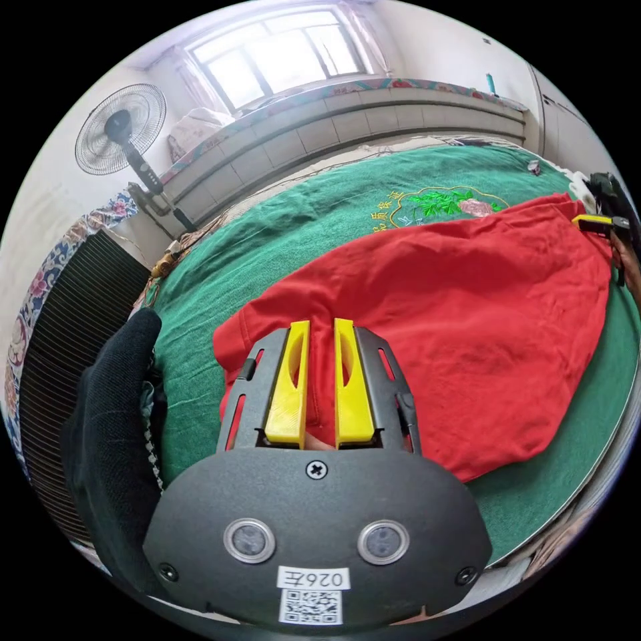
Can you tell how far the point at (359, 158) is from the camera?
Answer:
Roughly 44.5 cm.
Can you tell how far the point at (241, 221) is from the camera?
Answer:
Roughly 40.8 cm.
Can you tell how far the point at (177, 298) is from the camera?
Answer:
Roughly 41.1 cm.
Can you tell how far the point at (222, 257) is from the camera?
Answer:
Roughly 38.2 cm.
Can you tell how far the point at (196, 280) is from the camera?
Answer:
Roughly 39.5 cm.
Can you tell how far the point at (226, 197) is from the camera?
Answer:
Roughly 99.7 cm.
